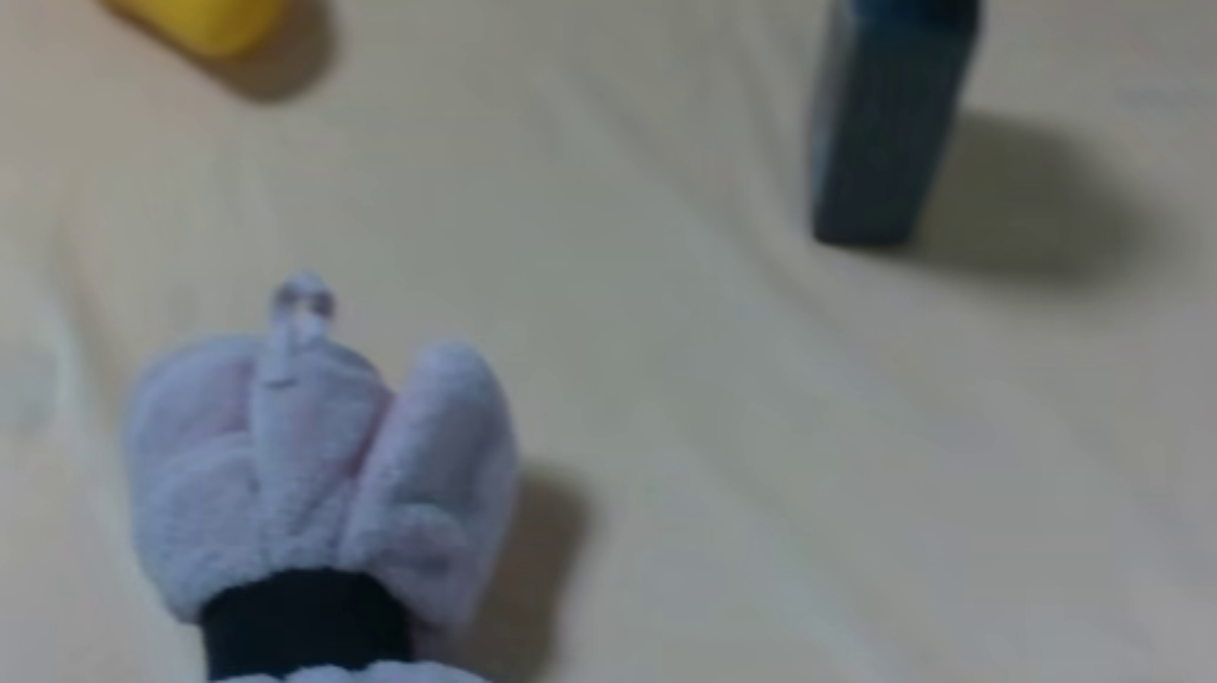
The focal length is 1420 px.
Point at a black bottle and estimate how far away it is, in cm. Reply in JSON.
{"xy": [906, 12], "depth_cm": 38.4}
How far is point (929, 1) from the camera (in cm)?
38.4
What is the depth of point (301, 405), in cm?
36.3
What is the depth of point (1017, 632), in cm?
40.7
